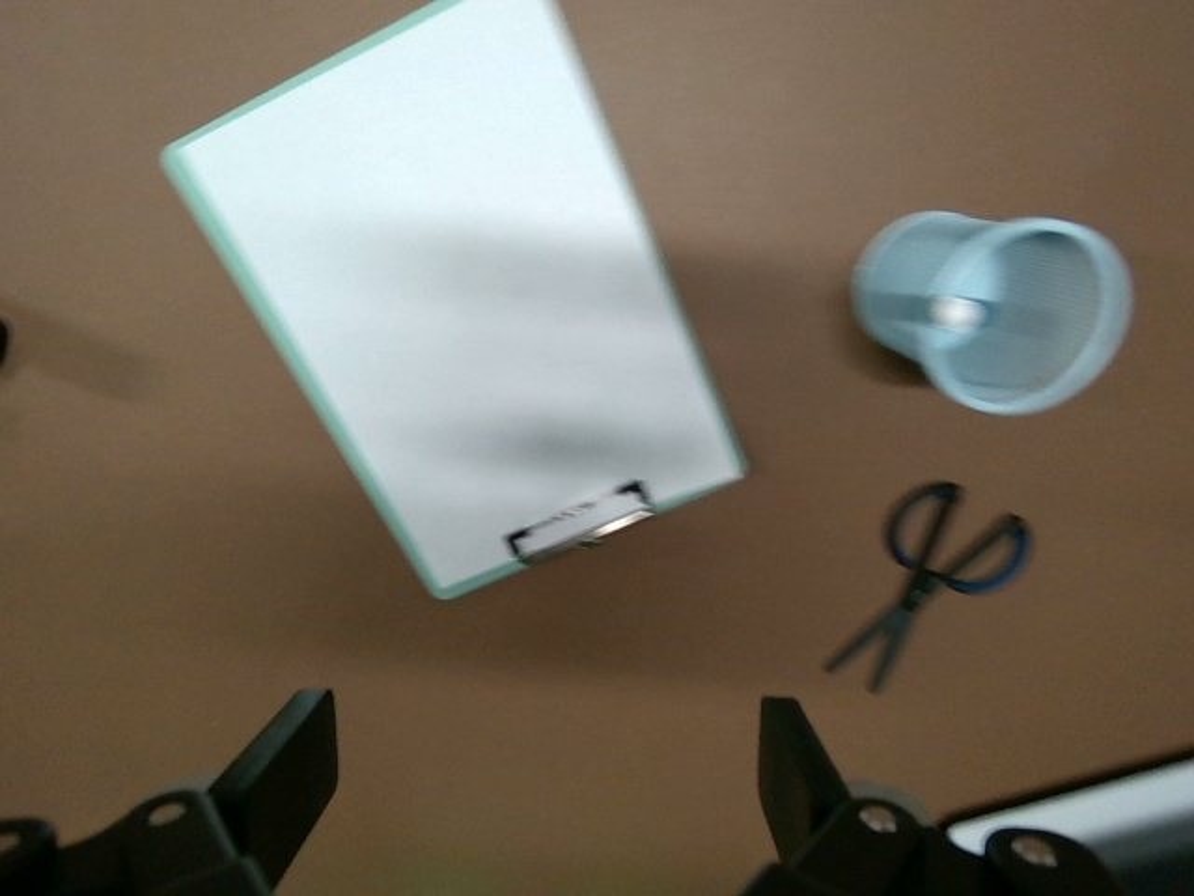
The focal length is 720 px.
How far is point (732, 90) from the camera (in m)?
0.38
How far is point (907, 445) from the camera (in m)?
0.46
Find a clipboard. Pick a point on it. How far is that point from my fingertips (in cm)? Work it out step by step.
Where the fingertips would meet: pixel (554, 714), depth ≈ 16.4 cm
Clipboard: pixel (448, 279), depth ≈ 41.4 cm
Forward = object depth - fingertip depth = 41.4 - 16.4 = 25.0 cm
Right of the fingertips ≈ -7.7 cm
Down from the fingertips ≈ -15.8 cm
Straight-line distance = sqrt(forward^2 + right^2 + down^2) = sqrt(25.0^2 + (-7.7)^2 + (-15.8)^2) = 30.6 cm
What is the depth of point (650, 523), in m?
0.47
